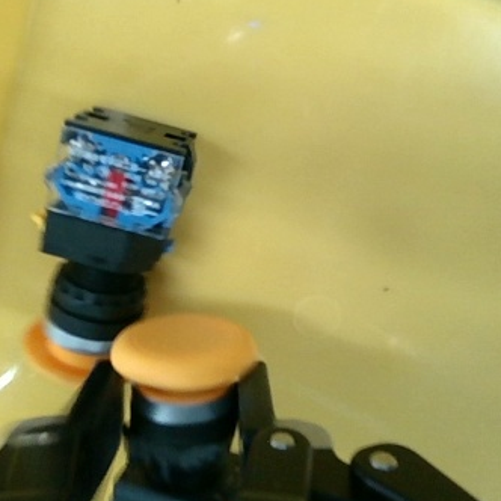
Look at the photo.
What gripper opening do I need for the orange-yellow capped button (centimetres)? 3.6
